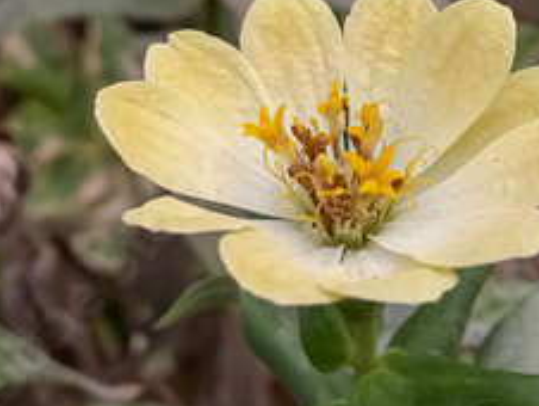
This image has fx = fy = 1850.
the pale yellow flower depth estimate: 18.7 cm
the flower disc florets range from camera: 18.9 cm
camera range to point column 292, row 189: 18.6 cm
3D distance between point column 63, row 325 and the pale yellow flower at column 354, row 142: 11.5 cm
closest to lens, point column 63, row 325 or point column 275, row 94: Point column 275, row 94
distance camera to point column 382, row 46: 18.8 cm
